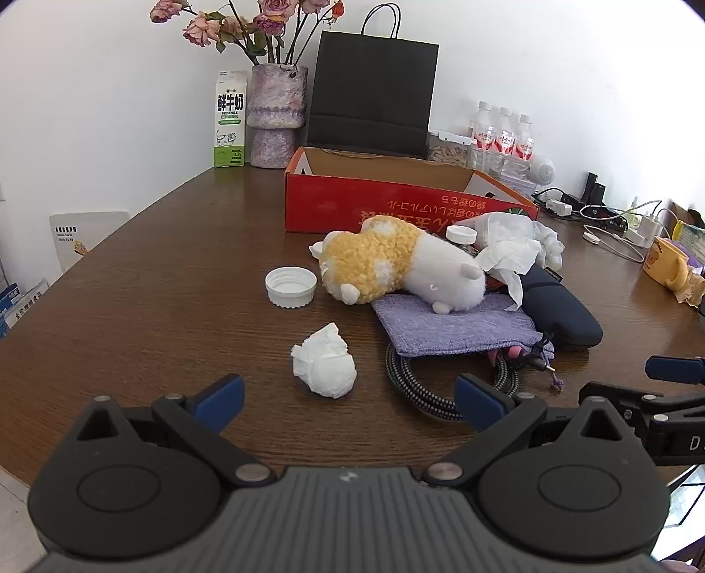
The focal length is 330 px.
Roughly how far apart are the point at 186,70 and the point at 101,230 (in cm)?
59.7

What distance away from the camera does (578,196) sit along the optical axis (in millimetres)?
805

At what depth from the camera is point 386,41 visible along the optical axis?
54.2 centimetres

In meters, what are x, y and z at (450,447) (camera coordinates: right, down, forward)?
(0.057, 0.086, 0.166)

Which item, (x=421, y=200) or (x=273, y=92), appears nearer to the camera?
(x=421, y=200)

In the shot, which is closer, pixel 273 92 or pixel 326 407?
pixel 326 407

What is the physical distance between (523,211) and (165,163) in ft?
2.894

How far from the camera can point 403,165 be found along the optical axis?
559mm

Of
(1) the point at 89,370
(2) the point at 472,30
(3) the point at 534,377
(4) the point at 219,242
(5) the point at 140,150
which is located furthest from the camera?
(5) the point at 140,150

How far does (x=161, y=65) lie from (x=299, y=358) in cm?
91.7

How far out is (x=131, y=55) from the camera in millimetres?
581

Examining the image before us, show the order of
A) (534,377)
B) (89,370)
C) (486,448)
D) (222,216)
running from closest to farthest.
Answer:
(486,448) → (89,370) → (534,377) → (222,216)

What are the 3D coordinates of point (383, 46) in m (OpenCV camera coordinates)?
(0.070, -0.526, 0.548)

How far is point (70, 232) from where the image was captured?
0.852m

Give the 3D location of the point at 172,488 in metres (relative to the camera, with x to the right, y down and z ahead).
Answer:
(-0.034, 0.037, 0.048)

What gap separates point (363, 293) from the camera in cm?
24.0

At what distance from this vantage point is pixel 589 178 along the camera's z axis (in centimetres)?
76.1

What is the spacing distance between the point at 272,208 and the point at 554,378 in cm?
41.1

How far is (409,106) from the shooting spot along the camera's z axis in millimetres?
610

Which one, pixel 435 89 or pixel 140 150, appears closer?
pixel 435 89

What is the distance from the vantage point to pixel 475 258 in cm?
28.6

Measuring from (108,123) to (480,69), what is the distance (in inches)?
41.52

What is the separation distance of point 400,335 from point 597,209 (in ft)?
3.064
